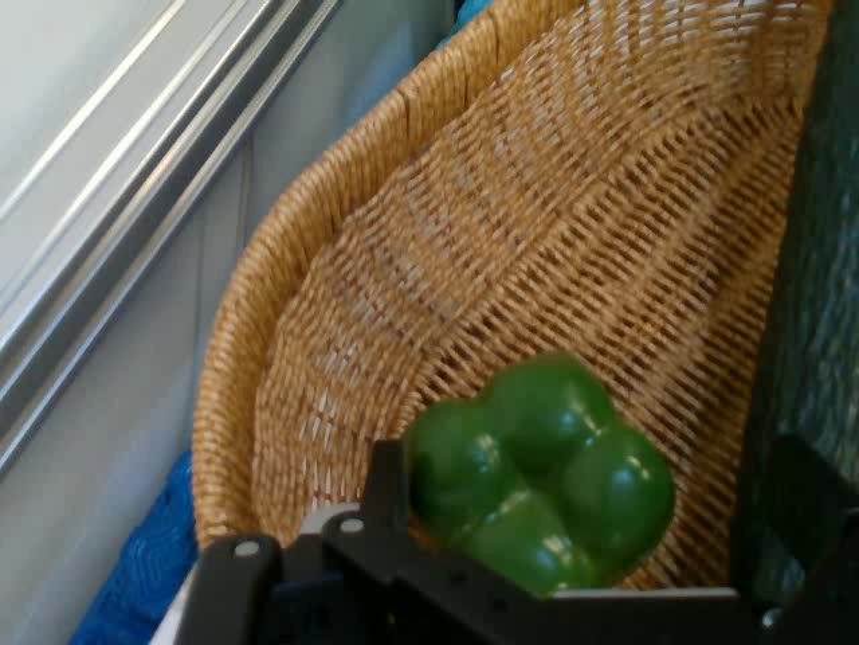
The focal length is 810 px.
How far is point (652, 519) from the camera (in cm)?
17.7
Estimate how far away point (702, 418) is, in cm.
27.6
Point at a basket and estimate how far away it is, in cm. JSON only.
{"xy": [568, 184], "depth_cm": 31.4}
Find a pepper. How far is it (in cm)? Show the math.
Pixel: (532, 480)
Edge pixels: (462, 399), (618, 581)
Span in the image = √((618 - 462)² + (581 - 399)²) = 240 px
True span ≈ 5.3 cm
Depth = focal length × true span / span in the image = 810 × 5.3 / 240 = 17.9 cm
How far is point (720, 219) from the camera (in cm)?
31.0
